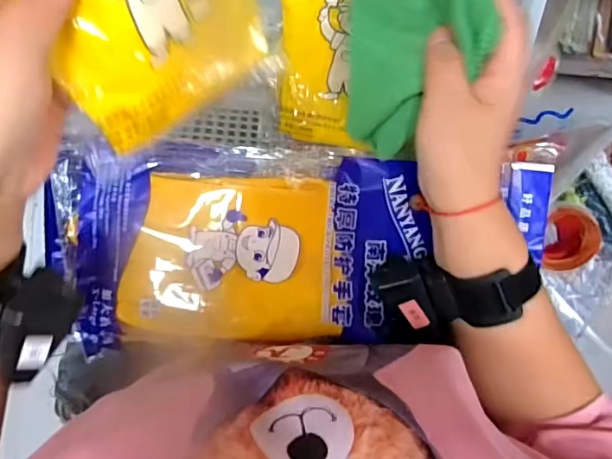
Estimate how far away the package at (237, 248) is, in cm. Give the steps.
Edge pixels: (43, 246), (431, 246)
Physical size ≈ 28.8 cm
Size in pixels = 431 - 43 = 388 px
Focal length ≈ 510 px
Distance = focal length × physical size / size in pixels = 510 × 28.8 / 388 = 37.9 cm
